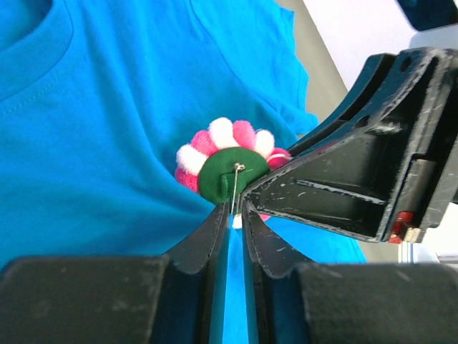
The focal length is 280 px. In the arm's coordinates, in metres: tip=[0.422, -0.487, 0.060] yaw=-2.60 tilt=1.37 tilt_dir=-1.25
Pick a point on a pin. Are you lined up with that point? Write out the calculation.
Pin: pixel (239, 168)
Spot straight below the gripper: (197, 218)
Offset right in the picture ≈ 0.000 m
Offset up in the picture ≈ 0.022 m
Picture right, in the arm's axes = (cos(yaw), sin(yaw)) = (cos(-2.60), sin(-2.60)) = (-0.857, -0.516)
Picture up, in the arm's axes = (-sin(yaw), cos(yaw)) = (0.516, -0.857)
Move = offset right × picture right + offset up × picture up = 0.000 × (-0.857, -0.516) + 0.022 × (0.516, -0.857) = (0.011, -0.019) m
Goal = tip + move = (0.422, -0.487) + (0.011, -0.019) = (0.433, -0.506) m
Length of the move = √(0.011² + (-0.019)²) = 0.022 m
Lined up (within 0.02 m)? 0.022 ≥ 0.02, so no
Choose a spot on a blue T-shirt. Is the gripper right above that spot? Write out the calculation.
Blue T-shirt: pixel (110, 84)
Spot straight below the gripper: (197, 218)
Offset right in the picture ≈ -0.067 m
Offset up in the picture ≈ 0.060 m
Picture right, in the arm's axes = (cos(yaw), sin(yaw)) = (cos(-2.60), sin(-2.60)) = (-0.857, -0.516)
Picture up, in the arm's axes = (-sin(yaw), cos(yaw)) = (0.516, -0.857)
Move = offset right × picture right + offset up × picture up = -0.067 × (-0.857, -0.516) + 0.060 × (0.516, -0.857) = (0.088, -0.017) m
Goal = tip + move = (0.422, -0.487) + (0.088, -0.017) = (0.510, -0.504) m
Length of the move = √(0.088² + (-0.017)²) = 0.090 m
Lined up (within 0.02 m)? 0.090 ≥ 0.02, so no
